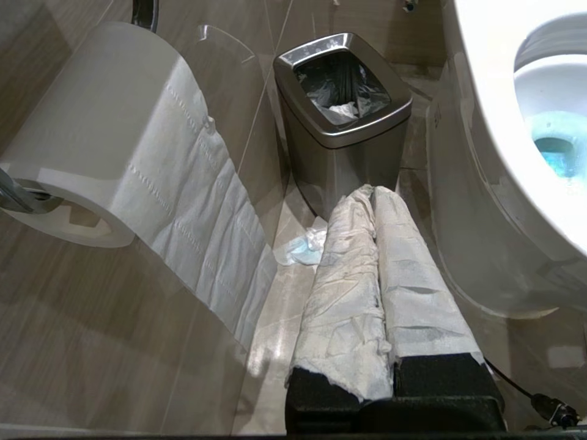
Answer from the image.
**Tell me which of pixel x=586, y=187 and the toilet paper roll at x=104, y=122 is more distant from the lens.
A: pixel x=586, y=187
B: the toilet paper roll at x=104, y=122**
A: pixel x=586, y=187

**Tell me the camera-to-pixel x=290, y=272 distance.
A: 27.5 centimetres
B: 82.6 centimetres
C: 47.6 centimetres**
B: 82.6 centimetres

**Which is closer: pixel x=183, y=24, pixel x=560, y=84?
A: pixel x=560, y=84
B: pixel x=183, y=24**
B: pixel x=183, y=24

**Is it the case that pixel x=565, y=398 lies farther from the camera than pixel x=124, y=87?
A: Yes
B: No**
A: Yes

